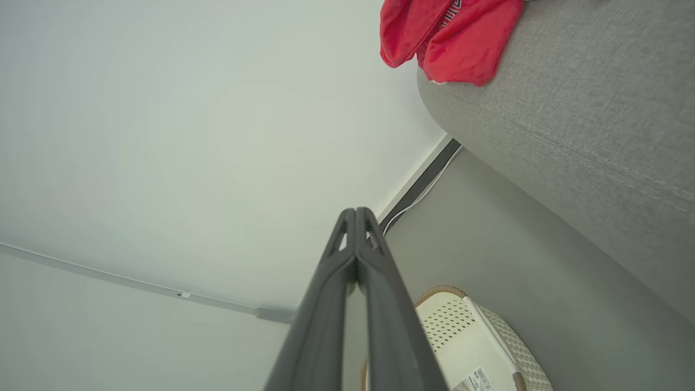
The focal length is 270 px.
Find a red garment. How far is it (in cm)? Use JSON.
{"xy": [457, 41], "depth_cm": 22.2}
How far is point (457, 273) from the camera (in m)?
0.509
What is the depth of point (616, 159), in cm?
13.5
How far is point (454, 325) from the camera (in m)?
0.442
